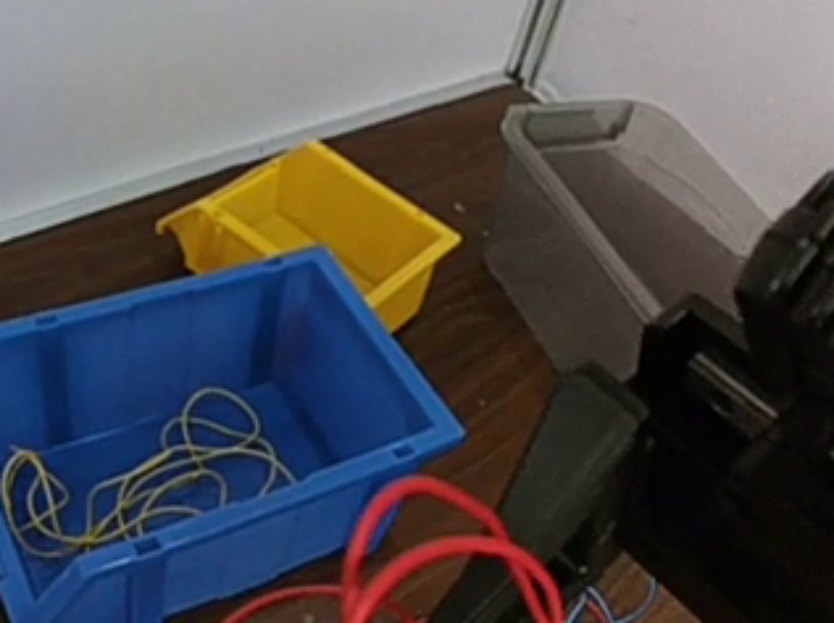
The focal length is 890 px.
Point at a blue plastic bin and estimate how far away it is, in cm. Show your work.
Location: (80, 387)
Opposite edges: (142, 292), (259, 585)
Apparent size = √((259 − 142)² + (585 − 292)²) = 315 px
True size ≈ 17.3 cm
Depth = focal length × true size ÷ apparent size = 890 × 17.3 ÷ 315 = 48.9 cm
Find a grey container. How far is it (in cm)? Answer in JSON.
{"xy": [593, 269], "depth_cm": 57.0}
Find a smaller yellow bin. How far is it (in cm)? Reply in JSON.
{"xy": [306, 198], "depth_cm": 68.5}
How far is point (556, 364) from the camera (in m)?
0.633
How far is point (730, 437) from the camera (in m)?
0.157
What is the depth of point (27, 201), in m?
0.675
